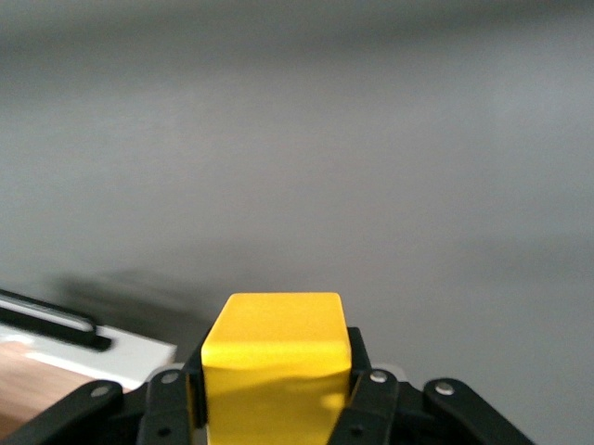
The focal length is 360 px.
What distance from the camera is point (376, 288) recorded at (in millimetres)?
532

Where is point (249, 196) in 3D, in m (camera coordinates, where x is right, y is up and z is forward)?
(-0.073, 0.040, 0.522)

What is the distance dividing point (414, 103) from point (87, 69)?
458mm

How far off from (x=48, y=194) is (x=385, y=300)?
54.6cm

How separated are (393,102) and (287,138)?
15.0 centimetres

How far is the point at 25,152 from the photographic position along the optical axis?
0.546m

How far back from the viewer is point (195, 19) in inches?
18.74

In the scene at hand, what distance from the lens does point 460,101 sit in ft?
1.516

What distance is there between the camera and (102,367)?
0.403 meters

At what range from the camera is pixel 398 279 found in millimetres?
524

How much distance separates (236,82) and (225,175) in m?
0.130

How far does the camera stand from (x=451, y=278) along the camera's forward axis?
1.691 feet

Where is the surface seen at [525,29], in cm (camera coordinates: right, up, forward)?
(27.8, 23.9, 43.6)

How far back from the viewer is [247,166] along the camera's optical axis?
51.2 cm

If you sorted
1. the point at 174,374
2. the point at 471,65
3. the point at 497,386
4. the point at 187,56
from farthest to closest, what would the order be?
the point at 497,386
the point at 187,56
the point at 471,65
the point at 174,374

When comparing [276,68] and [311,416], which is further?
[276,68]

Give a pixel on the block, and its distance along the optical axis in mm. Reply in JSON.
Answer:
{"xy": [276, 356], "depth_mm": 116}

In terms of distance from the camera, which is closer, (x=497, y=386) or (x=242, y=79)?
(x=242, y=79)
